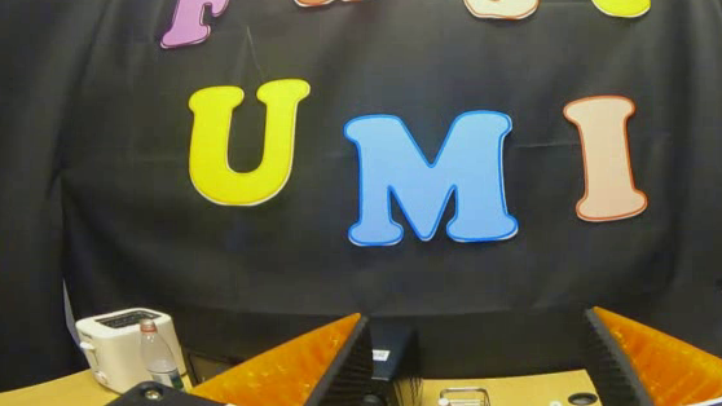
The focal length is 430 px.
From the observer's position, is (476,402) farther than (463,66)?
No

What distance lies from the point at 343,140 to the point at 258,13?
473mm

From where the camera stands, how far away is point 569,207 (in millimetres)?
702

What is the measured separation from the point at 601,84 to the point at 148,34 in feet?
4.053

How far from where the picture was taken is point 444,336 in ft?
2.462

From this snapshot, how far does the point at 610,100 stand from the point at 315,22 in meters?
0.691

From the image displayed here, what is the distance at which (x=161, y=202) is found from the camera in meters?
0.959

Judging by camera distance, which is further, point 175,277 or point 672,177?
point 175,277

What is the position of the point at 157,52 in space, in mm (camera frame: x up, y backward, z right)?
(444, -1018, -615)

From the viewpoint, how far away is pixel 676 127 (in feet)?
2.118

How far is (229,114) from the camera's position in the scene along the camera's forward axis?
3.021 feet

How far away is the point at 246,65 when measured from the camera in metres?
0.925

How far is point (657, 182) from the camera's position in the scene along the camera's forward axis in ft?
2.142

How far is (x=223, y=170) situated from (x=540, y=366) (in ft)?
2.651

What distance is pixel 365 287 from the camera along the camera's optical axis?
80.1 centimetres

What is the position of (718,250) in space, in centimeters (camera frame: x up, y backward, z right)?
(-14.1, -58.9, 68.4)

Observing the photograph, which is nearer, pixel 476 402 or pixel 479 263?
pixel 476 402

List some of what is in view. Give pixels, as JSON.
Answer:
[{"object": "toaster", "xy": [126, 344]}]
